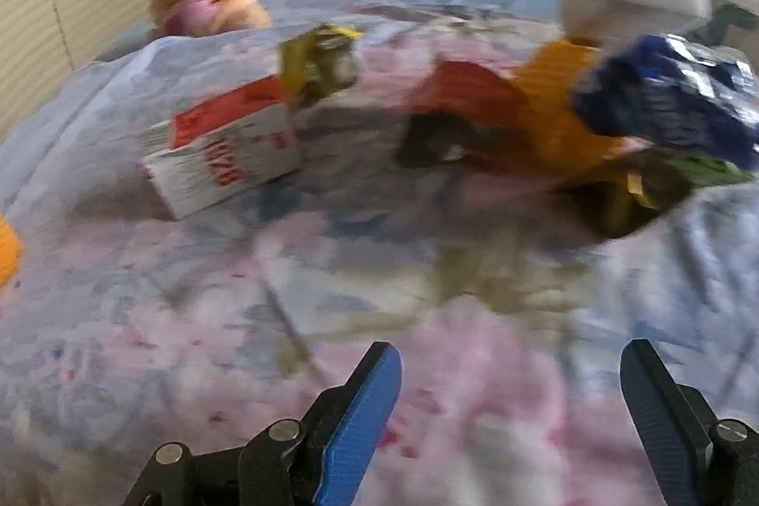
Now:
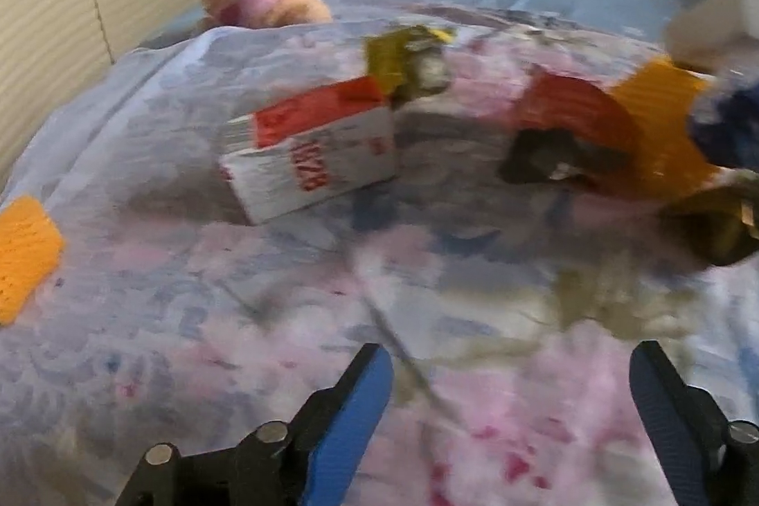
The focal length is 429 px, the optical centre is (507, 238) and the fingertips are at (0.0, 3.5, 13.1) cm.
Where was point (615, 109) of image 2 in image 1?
[506, 88]
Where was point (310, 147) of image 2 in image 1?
[220, 145]
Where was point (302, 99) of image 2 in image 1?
[214, 101]
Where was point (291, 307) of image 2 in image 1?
[199, 291]
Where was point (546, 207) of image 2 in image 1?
[435, 188]
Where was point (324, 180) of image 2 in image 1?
[236, 175]
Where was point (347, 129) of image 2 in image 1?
[250, 126]
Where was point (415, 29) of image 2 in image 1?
[325, 28]
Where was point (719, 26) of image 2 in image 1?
out of view
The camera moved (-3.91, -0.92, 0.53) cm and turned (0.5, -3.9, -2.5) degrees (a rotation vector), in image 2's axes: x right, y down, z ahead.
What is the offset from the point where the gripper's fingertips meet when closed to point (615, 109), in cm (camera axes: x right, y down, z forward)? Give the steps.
Match in image 1: (506, 88)
Lens distortion: too large to triangulate
Depth by eye ≈ 21.2 cm
Right of the camera ≈ 5.7 cm
Down from the camera ≈ -6.8 cm
From the fingertips = (right, down, depth) − fingertips = (5.7, -6.8, 21.2) − (0.0, 3.5, 13.1) = (5.7, -10.3, 8.1) cm
Between the fingers? no
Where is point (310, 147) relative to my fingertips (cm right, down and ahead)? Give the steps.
Match in image 1: (220, 145)
Lens distortion: too large to triangulate
Depth by eye ≈ 18.1 cm
Right of the camera ≈ -9.1 cm
Down from the camera ≈ -4.2 cm
From the fingertips = (right, down, depth) − fingertips = (-9.1, -4.2, 18.1) − (0.0, 3.5, 13.1) = (-9.1, -7.7, 5.0) cm
Between the fingers? no
